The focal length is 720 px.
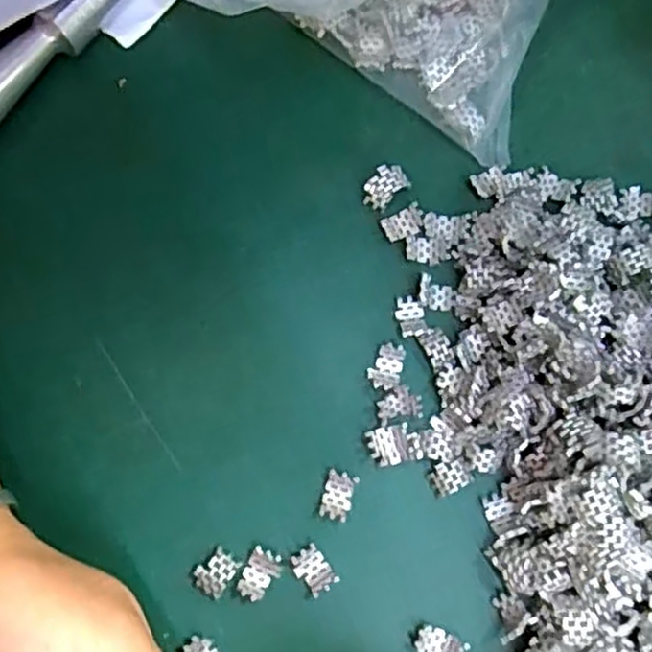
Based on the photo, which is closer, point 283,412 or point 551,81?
point 283,412

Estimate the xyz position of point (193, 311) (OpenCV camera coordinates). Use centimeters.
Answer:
(-5.1, -0.6, 27.6)

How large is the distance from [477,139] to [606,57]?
7.2 centimetres

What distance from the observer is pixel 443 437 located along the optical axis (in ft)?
0.864

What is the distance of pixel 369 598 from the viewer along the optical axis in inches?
10.11

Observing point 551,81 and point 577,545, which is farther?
point 551,81

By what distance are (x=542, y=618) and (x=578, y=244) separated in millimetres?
132

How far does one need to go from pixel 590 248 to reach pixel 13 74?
22.6 centimetres

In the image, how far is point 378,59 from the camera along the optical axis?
0.941 ft

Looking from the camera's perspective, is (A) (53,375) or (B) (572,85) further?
(B) (572,85)

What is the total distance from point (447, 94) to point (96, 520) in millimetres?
211

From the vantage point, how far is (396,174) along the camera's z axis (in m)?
0.279

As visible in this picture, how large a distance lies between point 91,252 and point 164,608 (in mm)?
135

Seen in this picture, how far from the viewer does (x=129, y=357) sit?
270mm

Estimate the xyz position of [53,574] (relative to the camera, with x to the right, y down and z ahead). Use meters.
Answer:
(-0.078, 0.071, 0.206)

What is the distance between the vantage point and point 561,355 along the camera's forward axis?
0.248 metres

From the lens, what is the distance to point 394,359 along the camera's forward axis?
0.887ft

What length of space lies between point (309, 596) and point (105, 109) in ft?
0.667

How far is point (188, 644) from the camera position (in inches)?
9.73

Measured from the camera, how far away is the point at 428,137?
0.288 meters

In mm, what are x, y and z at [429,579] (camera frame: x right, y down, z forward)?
(37, 91, 260)
